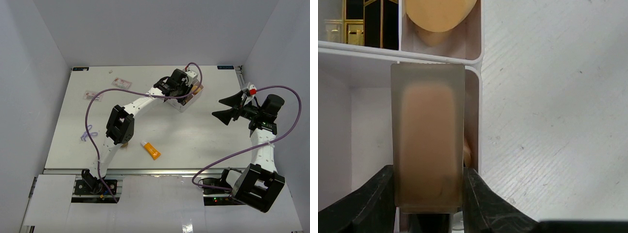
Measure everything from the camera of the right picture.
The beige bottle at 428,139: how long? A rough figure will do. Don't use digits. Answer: seven centimetres
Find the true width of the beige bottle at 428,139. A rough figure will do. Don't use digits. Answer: three centimetres
